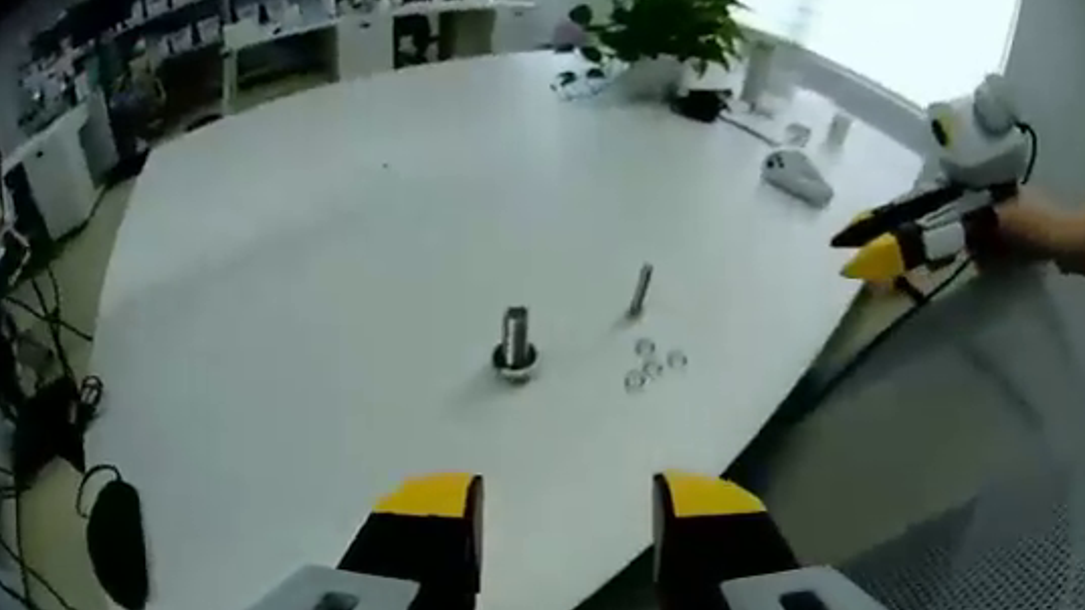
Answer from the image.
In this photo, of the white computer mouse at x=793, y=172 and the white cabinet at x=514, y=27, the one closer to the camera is the white computer mouse.
